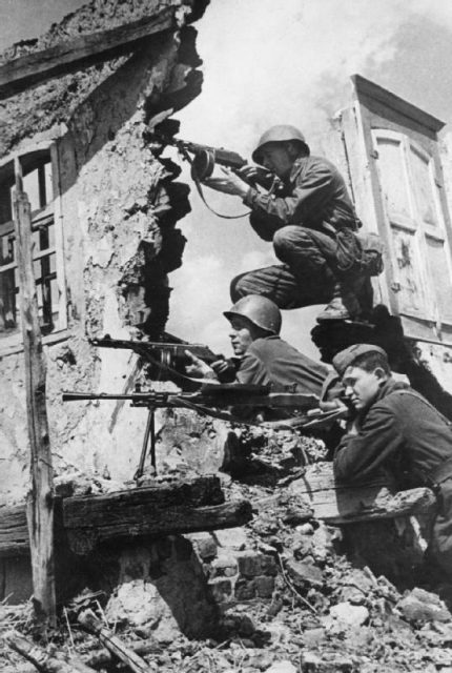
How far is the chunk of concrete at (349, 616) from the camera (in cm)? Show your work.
Opposite edges: (330, 609), (368, 618)
True size ≈ 23.3 cm
Size in pixels = √((368 - 330)² + (618 - 609)²) = 39 px
Focal length ≈ 790 px
Distance = focal length · true size / size in pixels = 790 · 23.3 / 39 = 472.0 cm
